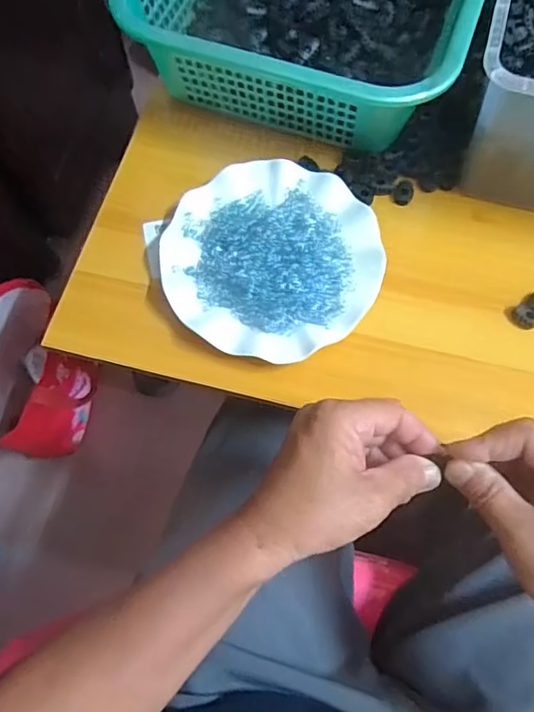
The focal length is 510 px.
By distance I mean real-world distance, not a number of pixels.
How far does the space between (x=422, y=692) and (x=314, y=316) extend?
0.316 meters

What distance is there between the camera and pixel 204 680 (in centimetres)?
39.3

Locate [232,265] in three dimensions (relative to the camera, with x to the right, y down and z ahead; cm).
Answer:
(-2.8, -7.5, 42.5)

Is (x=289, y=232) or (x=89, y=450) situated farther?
(x=89, y=450)

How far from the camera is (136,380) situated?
2.909 ft

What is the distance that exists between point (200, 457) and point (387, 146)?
13.61 inches

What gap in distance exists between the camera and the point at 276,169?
18.27 inches

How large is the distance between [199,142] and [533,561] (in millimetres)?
446

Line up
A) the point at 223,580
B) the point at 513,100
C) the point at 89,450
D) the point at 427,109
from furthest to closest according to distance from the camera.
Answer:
the point at 89,450, the point at 427,109, the point at 513,100, the point at 223,580

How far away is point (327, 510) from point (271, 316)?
175 mm

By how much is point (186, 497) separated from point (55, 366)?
33.7cm

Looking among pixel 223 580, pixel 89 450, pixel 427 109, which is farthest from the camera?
pixel 89 450

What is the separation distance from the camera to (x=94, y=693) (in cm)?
27.2

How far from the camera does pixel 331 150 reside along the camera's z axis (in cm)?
48.8

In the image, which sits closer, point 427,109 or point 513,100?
point 513,100

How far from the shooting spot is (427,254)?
455 mm

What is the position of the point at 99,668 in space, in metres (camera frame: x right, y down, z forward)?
(-0.090, 0.168, 0.276)

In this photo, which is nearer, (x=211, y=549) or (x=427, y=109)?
(x=211, y=549)

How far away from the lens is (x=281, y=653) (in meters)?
0.415

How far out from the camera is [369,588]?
529 mm

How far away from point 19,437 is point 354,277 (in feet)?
1.754

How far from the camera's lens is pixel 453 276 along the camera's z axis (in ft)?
1.471

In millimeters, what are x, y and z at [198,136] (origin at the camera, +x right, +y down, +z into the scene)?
(-67, -216, 507)
